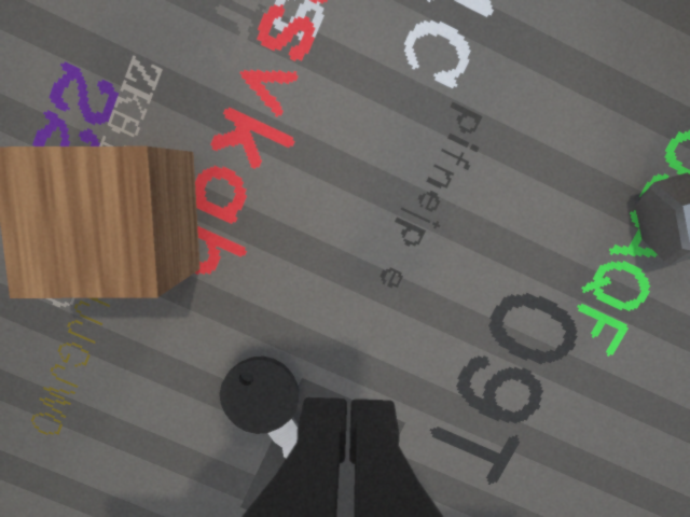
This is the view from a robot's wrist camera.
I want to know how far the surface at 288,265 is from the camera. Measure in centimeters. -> Roughly 13.6 centimeters.
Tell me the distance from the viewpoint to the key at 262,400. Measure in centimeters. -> Maybe 14.0 centimeters.
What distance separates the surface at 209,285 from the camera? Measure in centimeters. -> Maybe 13.7 centimeters.
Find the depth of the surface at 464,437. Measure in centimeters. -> Around 14.5 centimeters.
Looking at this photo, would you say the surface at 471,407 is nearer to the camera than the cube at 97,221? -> no
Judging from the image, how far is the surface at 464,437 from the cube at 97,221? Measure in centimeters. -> Approximately 11.2 centimeters.
